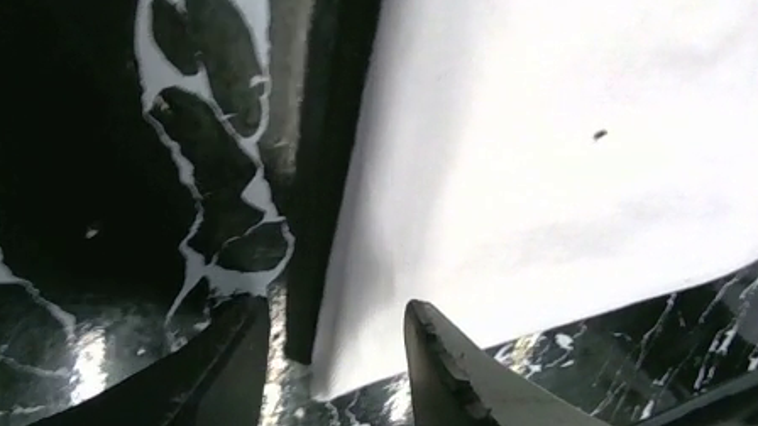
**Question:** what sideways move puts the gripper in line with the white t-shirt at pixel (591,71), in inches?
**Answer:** Right 2.2 inches

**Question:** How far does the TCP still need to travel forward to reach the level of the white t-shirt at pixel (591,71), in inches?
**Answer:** Approx. 1.5 inches

